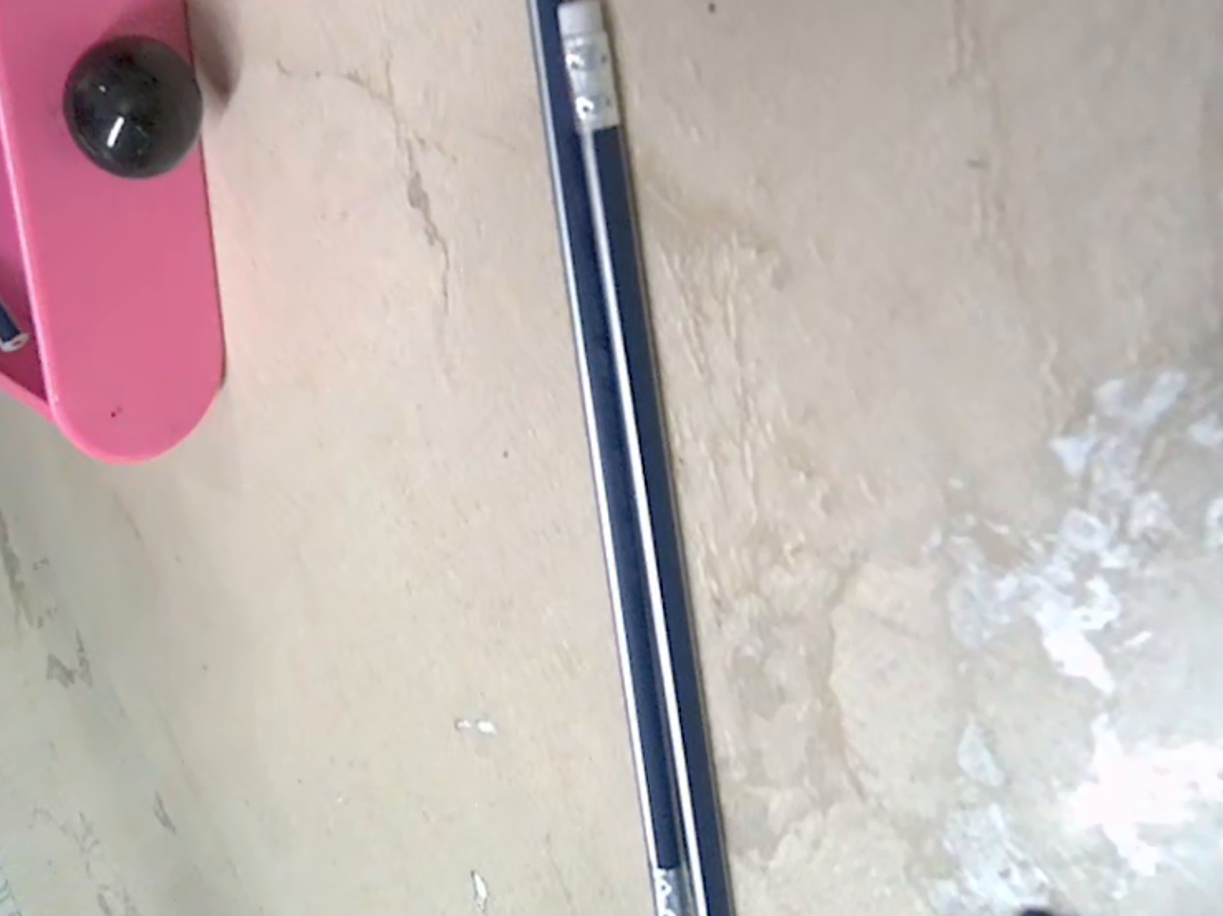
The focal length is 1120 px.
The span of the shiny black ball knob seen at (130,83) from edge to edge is 1.2 inches.
